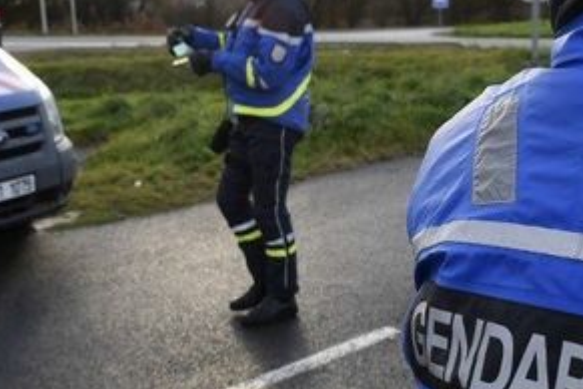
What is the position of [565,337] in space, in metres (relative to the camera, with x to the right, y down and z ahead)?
(0.31, 0.16, 1.12)

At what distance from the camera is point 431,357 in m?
1.33

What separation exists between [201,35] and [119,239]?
223cm

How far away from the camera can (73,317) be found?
5.52 metres

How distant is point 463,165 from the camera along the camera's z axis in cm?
134

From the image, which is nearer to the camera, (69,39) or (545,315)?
(545,315)

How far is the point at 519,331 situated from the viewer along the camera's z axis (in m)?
1.16

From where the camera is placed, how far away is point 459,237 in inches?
49.7

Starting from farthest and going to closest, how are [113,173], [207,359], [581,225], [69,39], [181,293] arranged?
1. [69,39]
2. [113,173]
3. [181,293]
4. [207,359]
5. [581,225]

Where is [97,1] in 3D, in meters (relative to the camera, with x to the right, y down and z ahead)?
(-10.40, -10.39, 55.40)

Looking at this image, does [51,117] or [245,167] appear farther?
[51,117]

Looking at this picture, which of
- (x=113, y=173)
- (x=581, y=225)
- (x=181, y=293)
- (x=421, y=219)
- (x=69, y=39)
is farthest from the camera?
(x=69, y=39)

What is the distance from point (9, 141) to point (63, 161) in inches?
17.3

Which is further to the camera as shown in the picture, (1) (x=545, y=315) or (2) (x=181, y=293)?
(2) (x=181, y=293)

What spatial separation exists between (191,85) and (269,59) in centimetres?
1294

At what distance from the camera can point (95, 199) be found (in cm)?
819

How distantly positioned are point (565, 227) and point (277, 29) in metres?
3.99

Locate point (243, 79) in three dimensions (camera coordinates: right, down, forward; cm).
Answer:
(-23, -57, 501)

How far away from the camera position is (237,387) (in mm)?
4498

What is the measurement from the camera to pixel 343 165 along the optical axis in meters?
9.40

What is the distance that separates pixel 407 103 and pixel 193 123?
9.17ft

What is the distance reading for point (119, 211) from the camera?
7857mm

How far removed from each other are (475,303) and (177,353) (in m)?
3.84
